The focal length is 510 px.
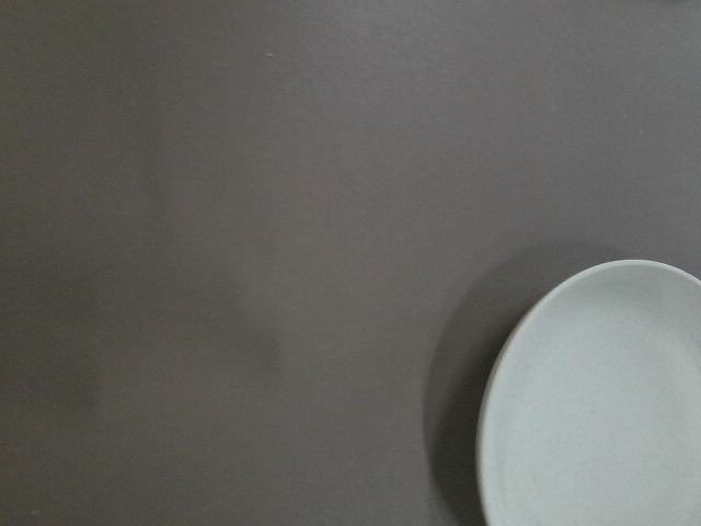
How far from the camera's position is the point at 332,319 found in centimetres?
24.2

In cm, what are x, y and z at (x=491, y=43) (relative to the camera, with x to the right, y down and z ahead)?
(7.7, -12.2, 27.9)

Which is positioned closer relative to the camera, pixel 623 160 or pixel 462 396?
pixel 462 396

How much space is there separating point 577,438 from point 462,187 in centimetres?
15.0

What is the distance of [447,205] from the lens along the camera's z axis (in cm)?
26.5

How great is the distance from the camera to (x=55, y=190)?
0.678 feet

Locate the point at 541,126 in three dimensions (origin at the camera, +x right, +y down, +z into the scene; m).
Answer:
(0.107, -0.079, 0.287)

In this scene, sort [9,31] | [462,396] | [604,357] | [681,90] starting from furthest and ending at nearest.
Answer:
[681,90], [604,357], [462,396], [9,31]

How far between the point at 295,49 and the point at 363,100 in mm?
40

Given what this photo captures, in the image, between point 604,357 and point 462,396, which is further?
point 604,357

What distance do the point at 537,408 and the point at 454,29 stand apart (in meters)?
0.206

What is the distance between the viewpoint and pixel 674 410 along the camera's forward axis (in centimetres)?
30.1

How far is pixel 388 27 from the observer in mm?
259

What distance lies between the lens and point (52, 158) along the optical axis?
20.7 centimetres

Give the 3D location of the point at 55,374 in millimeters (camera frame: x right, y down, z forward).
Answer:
(-118, 43, 203)

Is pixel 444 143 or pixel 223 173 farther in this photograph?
pixel 444 143

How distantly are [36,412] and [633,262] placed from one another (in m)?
0.285

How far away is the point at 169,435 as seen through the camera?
0.216m

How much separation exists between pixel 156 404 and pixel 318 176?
0.124 m

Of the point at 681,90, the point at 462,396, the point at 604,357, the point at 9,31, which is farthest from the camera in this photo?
the point at 681,90

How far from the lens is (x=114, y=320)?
211 millimetres

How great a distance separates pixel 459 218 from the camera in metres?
0.267

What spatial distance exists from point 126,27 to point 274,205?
98mm
